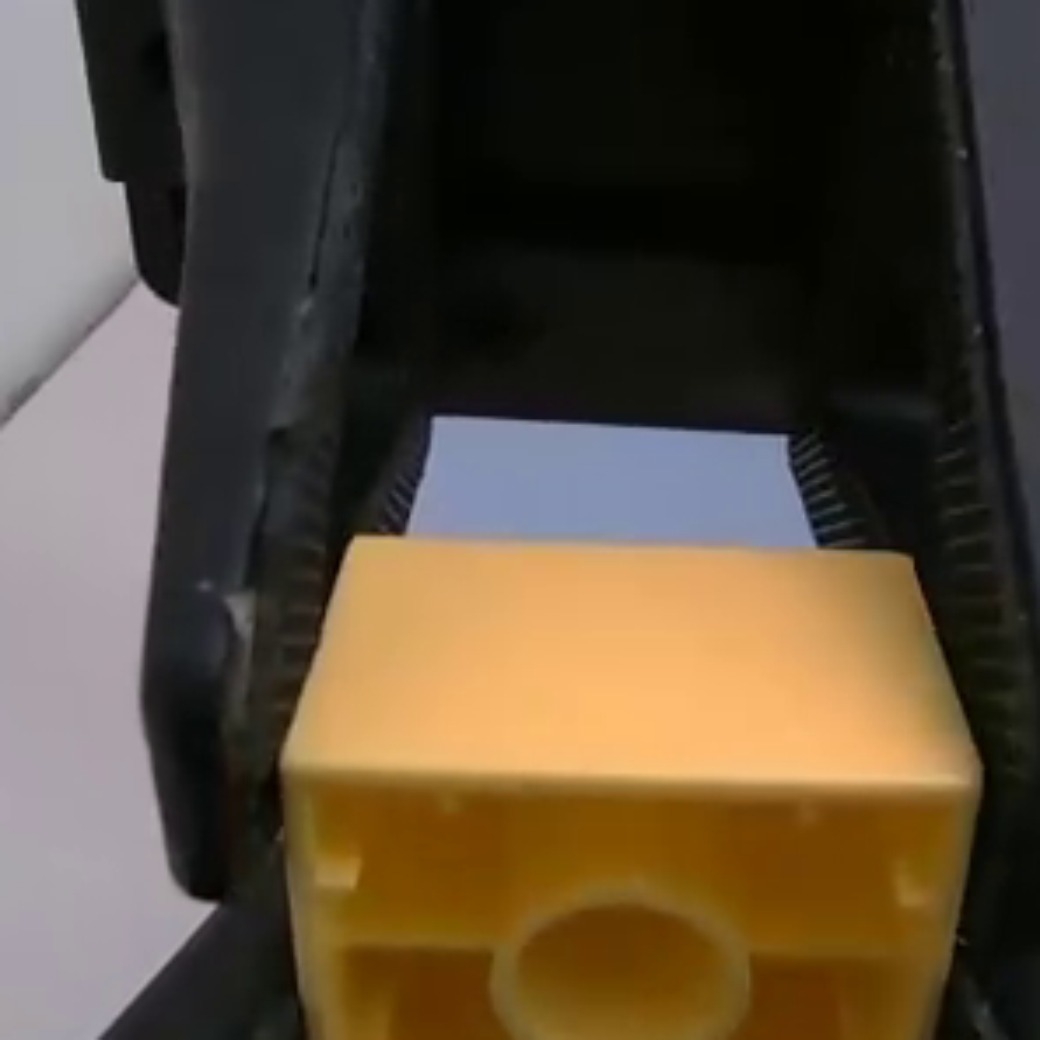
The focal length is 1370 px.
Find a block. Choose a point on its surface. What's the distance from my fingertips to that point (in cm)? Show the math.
Where the fingertips would meet: pixel (614, 859), depth: about 9.5 cm
Block: pixel (628, 663), depth: about 6.9 cm
Forward = object depth - fingertip depth = 6.9 - 9.5 = -2.6 cm
Right of the fingertips: about 0.1 cm
Down from the fingertips: about -1.9 cm
Distance = sqrt(forward^2 + right^2 + down^2) = sqrt((-2.6)^2 + 0.1^2 + (-1.9)^2) = 3.2 cm
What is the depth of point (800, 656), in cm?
7.1
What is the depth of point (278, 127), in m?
0.074
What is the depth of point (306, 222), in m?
0.070
